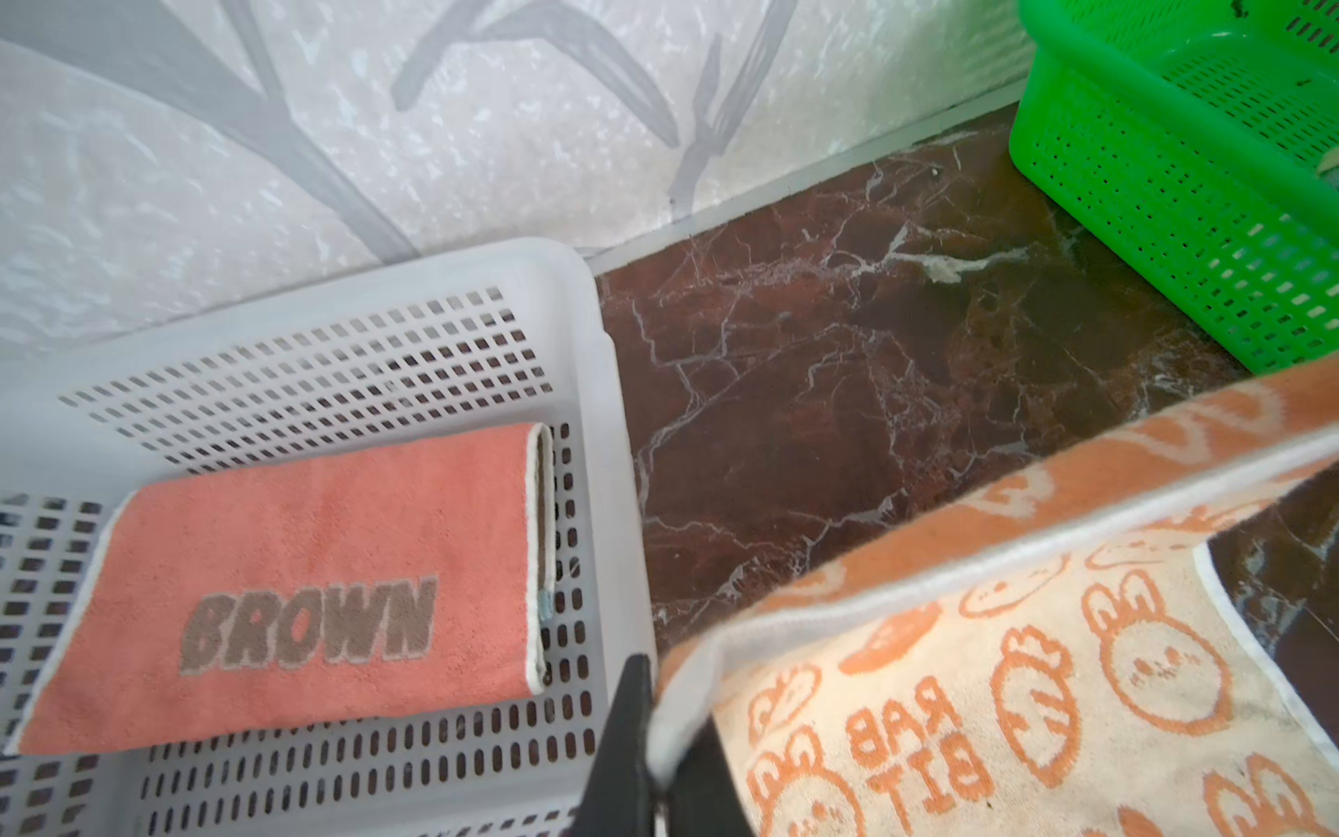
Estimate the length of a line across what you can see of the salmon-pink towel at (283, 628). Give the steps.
Real size: about 14.4 cm
Edges: (259, 467), (298, 725)
Size in the image = sqrt((298 - 259)^2 + (725 - 467)^2) = 261 px
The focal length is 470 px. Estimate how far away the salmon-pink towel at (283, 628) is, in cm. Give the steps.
Distance from the camera = focal length * real size / size in the image = 470 * 14.4 / 261 = 25.9 cm
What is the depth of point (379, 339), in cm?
25.2
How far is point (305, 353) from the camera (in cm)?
25.2
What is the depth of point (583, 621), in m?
0.255
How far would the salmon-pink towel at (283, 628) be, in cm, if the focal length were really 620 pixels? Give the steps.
Distance from the camera = focal length * real size / size in the image = 620 * 14.4 / 261 = 34.2 cm
